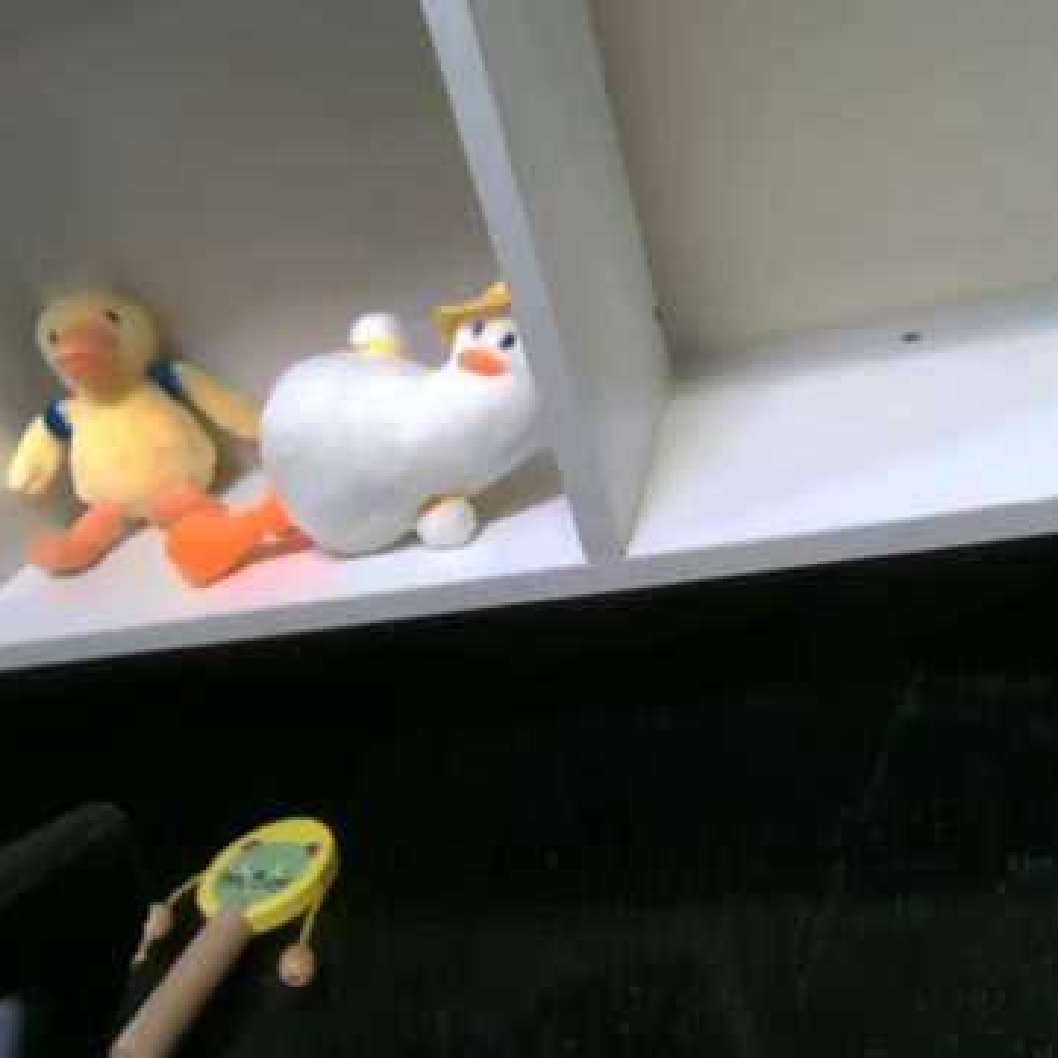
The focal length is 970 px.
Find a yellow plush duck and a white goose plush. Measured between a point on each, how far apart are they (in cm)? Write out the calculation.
Yellow plush duck: pixel (124, 424), depth ≈ 45.0 cm
White goose plush: pixel (392, 430), depth ≈ 34.3 cm
Offset in the image plane ≈ 15.0 cm
Depth offset = 45.0 - 34.3 = 10.7 cm
Straight-line distance = sqrt(offset in the image plane^2 + depth offset^2) = sqrt(15.0^2 + 10.7^2) = 18.4 cm
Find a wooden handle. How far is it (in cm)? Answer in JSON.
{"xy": [177, 997], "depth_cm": 29.7}
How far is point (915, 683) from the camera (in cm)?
36.2
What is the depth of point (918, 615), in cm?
39.8
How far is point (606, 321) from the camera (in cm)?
35.2
